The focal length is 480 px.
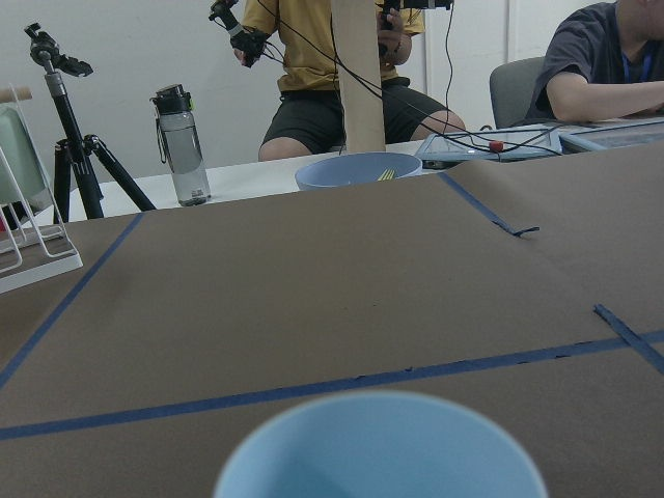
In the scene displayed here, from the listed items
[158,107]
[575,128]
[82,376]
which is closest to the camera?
[82,376]

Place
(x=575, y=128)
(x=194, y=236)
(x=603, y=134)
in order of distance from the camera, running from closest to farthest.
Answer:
(x=194, y=236) → (x=603, y=134) → (x=575, y=128)

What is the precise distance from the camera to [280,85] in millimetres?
1641

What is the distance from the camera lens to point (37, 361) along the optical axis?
0.342 metres

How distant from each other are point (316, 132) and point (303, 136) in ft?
0.219

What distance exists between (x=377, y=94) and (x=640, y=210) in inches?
28.41

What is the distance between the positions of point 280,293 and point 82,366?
15.1cm

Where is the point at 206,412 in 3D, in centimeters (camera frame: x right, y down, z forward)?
(-7.1, 9.1, 27.4)

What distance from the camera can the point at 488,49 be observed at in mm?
2397

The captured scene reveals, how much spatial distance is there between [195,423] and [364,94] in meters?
1.023

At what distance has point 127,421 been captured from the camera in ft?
0.901

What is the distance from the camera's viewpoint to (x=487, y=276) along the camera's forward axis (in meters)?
0.381

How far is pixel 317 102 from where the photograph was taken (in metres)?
1.503

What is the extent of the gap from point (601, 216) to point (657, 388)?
0.816ft

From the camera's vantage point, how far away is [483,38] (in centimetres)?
237.5

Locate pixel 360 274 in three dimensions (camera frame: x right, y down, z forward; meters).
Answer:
(0.024, 0.019, 0.407)

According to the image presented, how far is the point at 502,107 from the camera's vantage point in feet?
5.427

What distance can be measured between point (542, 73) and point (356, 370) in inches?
50.53

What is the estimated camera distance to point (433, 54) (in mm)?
2368

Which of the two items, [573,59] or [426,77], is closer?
[573,59]

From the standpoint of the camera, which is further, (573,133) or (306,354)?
(573,133)

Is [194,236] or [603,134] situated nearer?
[194,236]

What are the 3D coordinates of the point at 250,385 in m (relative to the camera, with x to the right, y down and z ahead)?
(-0.050, 0.081, 0.292)
